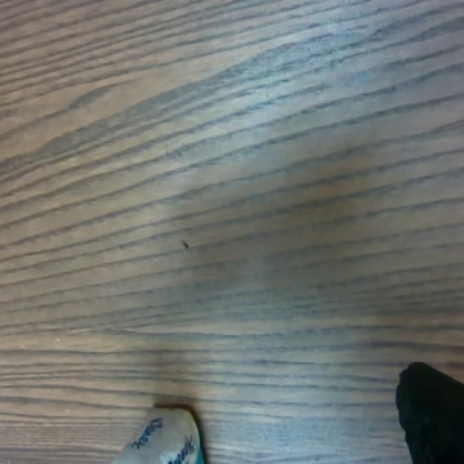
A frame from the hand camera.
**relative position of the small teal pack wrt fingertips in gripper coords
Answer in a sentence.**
In gripper coordinates, the offset from the fingertips to the small teal pack is 1.6 cm to the left, 9.8 cm down and 6.2 cm forward.

